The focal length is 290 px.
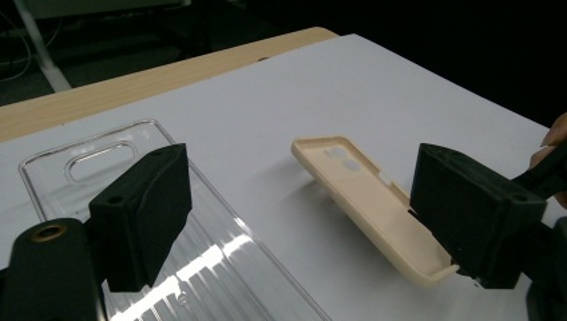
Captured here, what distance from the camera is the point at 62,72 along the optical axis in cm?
140.5

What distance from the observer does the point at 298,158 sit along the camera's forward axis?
28.0cm

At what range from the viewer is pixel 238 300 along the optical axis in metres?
0.23

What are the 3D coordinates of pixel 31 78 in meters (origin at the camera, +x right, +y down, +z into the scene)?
(-1.172, -0.385, 1.340)

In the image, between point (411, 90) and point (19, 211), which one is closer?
point (19, 211)

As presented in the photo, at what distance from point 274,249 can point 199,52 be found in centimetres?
86.6

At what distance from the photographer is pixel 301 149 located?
28.7cm

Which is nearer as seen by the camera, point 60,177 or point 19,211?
point 19,211

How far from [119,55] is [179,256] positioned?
5.608 ft

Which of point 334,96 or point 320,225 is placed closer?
point 320,225

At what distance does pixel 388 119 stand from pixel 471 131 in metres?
0.14

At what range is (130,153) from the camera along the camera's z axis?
1.040 feet

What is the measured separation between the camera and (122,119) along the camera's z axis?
0.35 metres

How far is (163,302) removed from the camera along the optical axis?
219 millimetres

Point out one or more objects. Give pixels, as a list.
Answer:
- tilted beige case [364, 201]
- clear case [221, 268]

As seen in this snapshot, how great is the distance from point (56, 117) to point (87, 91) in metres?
0.06

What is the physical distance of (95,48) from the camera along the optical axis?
1602 millimetres

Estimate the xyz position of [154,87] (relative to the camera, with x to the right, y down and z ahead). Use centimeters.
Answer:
(-19.5, -11.1, 43.8)
